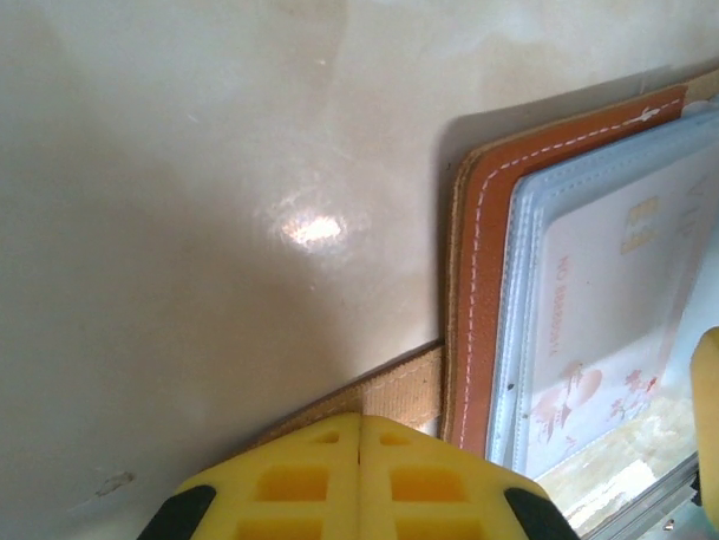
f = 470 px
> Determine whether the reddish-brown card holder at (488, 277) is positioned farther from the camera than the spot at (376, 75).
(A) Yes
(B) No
A
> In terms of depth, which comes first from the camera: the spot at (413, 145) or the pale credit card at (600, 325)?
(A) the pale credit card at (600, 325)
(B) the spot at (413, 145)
B
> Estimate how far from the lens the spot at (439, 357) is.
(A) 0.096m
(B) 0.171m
A
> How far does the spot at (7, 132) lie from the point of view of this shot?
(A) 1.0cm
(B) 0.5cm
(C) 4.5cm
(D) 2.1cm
C
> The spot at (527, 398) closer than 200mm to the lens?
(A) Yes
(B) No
A
